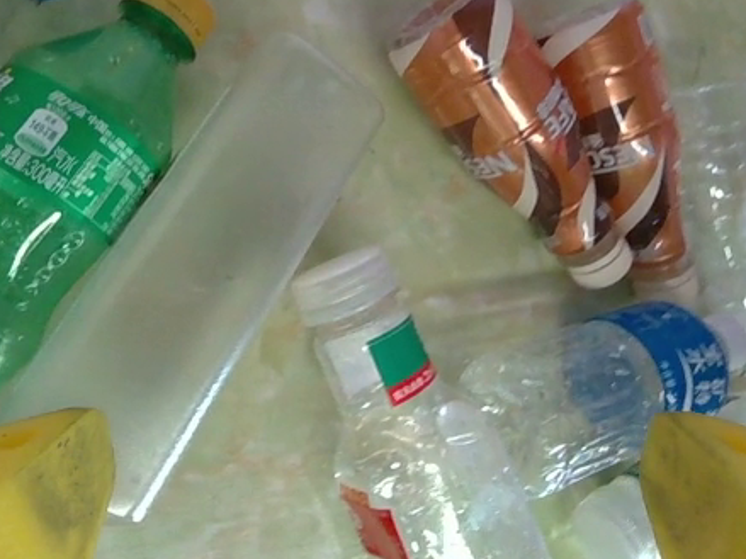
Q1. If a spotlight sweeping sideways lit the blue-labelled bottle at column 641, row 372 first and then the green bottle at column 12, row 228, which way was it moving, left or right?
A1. left

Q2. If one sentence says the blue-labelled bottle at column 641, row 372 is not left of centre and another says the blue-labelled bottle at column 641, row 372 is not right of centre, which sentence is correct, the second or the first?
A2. the first

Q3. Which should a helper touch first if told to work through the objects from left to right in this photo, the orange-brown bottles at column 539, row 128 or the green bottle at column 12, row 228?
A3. the green bottle

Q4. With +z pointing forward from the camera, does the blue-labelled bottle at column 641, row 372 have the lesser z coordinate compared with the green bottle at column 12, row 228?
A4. no

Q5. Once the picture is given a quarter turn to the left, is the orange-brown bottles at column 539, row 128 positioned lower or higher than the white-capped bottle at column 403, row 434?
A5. higher

